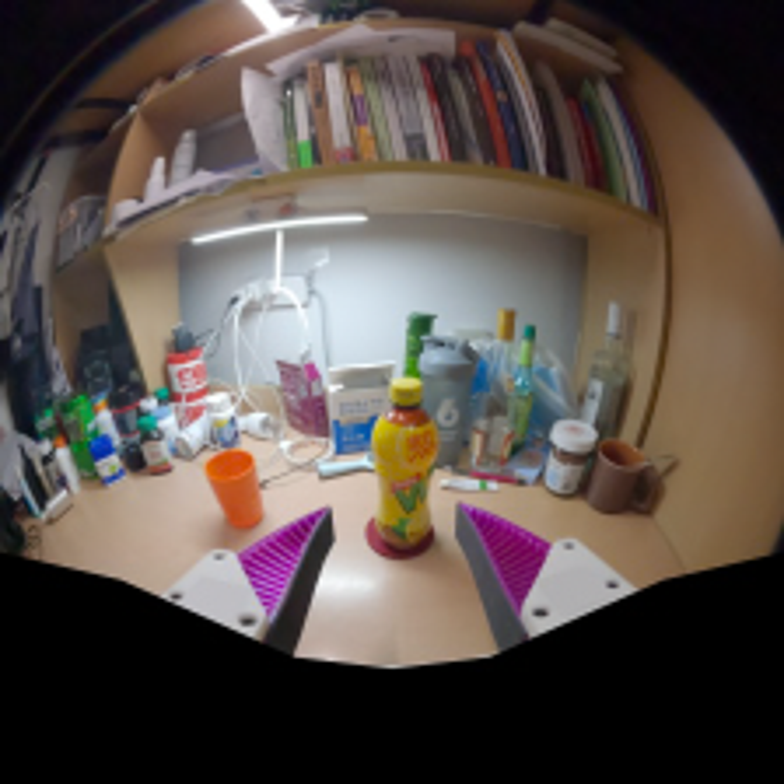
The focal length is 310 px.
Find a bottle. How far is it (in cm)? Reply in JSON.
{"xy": [407, 470], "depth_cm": 29.2}
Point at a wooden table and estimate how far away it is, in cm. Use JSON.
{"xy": [159, 551], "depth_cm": 27.9}
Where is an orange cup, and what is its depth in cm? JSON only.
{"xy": [239, 488], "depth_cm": 33.9}
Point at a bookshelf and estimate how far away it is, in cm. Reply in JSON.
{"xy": [421, 176], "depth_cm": 31.0}
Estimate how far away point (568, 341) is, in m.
0.71
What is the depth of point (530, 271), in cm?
66.0
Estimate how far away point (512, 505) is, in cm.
42.5
